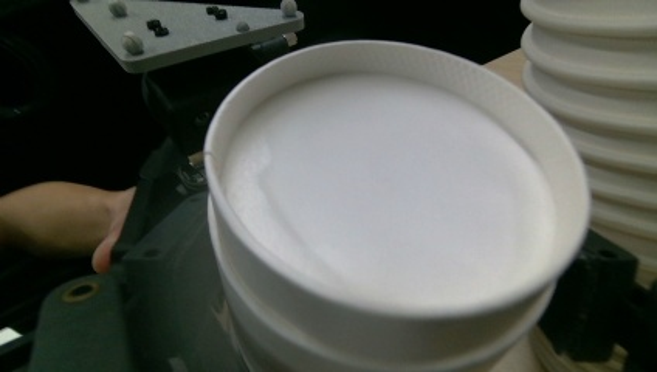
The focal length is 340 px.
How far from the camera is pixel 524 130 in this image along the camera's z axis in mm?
60

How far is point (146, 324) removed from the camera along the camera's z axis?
0.203 ft

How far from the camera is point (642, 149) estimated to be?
8.5 cm

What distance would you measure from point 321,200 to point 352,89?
23 mm

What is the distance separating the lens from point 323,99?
0.064m

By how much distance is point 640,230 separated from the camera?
3.78 inches

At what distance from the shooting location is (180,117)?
12.1 cm

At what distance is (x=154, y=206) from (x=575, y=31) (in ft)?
0.471

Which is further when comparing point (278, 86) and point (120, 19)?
point (120, 19)

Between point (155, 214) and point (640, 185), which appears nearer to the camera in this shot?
point (640, 185)

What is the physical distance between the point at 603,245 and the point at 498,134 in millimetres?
31

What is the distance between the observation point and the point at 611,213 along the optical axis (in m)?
0.101

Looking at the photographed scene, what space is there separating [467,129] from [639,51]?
0.045 m

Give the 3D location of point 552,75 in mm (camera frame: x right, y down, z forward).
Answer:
(67, -33, 99)

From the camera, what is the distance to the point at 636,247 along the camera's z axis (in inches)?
3.98

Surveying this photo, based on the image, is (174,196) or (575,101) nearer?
(575,101)

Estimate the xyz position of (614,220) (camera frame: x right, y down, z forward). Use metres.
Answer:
(0.086, 0.011, 0.101)

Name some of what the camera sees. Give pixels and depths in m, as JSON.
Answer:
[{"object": "held cup", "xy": [395, 196], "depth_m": 0.064}]
